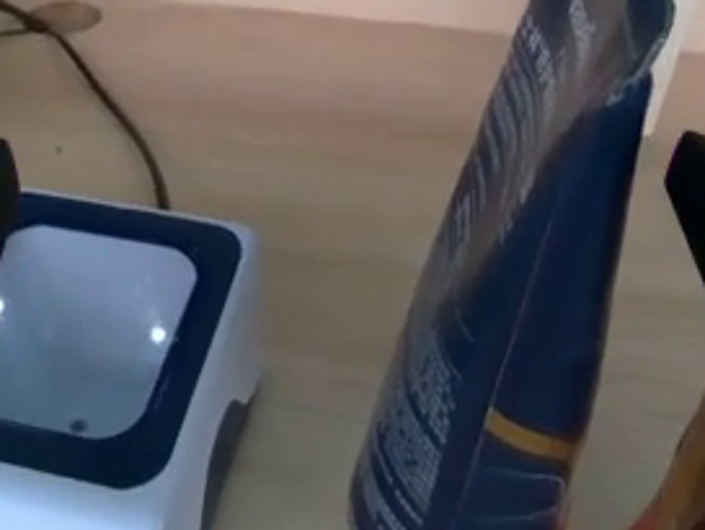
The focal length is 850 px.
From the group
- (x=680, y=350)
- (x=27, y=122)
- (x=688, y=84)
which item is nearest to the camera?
(x=680, y=350)

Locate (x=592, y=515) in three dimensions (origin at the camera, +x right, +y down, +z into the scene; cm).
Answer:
(7.4, 7.8, 28.1)

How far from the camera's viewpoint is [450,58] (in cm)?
49.5

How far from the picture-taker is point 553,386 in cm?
15.7

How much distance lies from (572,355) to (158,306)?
135 millimetres

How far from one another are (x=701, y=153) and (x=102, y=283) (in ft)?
0.598

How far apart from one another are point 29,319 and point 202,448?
2.48 inches

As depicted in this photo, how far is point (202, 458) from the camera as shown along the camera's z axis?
236 mm

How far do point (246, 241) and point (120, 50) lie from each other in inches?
10.87

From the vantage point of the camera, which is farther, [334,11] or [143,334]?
[334,11]

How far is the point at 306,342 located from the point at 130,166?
141mm

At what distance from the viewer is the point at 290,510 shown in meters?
0.273

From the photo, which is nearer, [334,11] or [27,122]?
[27,122]

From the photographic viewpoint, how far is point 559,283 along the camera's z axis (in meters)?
0.142

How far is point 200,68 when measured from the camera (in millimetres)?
478

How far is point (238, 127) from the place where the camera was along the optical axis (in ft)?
1.431

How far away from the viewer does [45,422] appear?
22.2cm

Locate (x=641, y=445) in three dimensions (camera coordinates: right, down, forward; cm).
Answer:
(9.6, 6.0, 30.2)

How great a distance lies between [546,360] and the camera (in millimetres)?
153

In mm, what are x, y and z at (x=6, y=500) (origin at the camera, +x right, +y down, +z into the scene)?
(-84, 57, 206)

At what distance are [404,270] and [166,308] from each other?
13.7cm

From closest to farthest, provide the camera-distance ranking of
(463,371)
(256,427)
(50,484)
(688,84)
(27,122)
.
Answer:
1. (463,371)
2. (50,484)
3. (256,427)
4. (27,122)
5. (688,84)

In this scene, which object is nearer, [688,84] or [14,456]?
[14,456]
